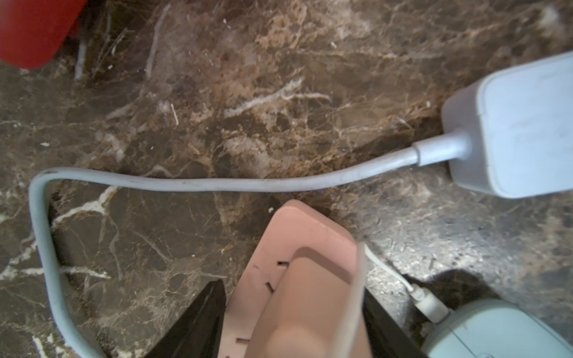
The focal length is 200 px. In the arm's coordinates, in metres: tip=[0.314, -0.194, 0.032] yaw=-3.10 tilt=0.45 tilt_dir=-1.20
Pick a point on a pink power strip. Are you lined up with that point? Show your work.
Pink power strip: at (298, 242)
Where the gripper would land: (284, 292)
Gap right in the picture ≈ 0.007 m
Gap up in the picture ≈ 0.026 m
Picture right, in the arm's axes = (cos(yaw), sin(yaw)) = (cos(-3.10), sin(-3.10)) = (-0.999, -0.042)
Picture up, in the arm's axes = (-sin(yaw), cos(yaw)) = (0.042, -0.999)
Move = gap right * picture right + gap up * picture up = 0.007 * (-0.999, -0.042) + 0.026 * (0.042, -0.999) = (-0.006, -0.026) m
Target = tip + move = (0.314, -0.194) + (-0.006, -0.026) = (0.308, -0.220) m
Length of the move = sqrt((-0.006)^2 + (-0.026)^2) = 0.027 m
Lined up (within 0.02 m)? 0.027 >= 0.02, so no
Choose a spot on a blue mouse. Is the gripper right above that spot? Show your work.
Blue mouse: at (496, 331)
Where the gripper would land: (284, 292)
Gap right in the picture ≈ 0.089 m
Gap up in the picture ≈ -0.009 m
Picture right, in the arm's axes = (cos(yaw), sin(yaw)) = (cos(-3.10), sin(-3.10)) = (-0.999, -0.042)
Picture up, in the arm's axes = (-sin(yaw), cos(yaw)) = (0.042, -0.999)
Move = gap right * picture right + gap up * picture up = 0.089 * (-0.999, -0.042) + (-0.009) * (0.042, -0.999) = (-0.089, 0.005) m
Target = tip + move = (0.314, -0.194) + (-0.089, 0.005) = (0.225, -0.189) m
Length of the move = sqrt((-0.089)^2 + 0.005^2) = 0.089 m
Lined up (within 0.02 m)? 0.089 >= 0.02, so no
